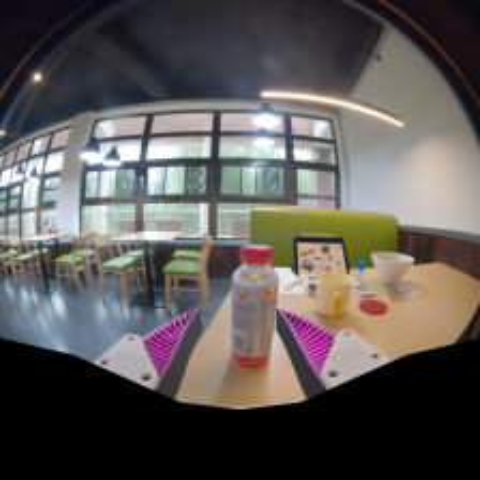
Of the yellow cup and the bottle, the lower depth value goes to the bottle.
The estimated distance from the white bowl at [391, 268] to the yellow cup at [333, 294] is 33.3 cm.
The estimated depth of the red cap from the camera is 22.8 cm.
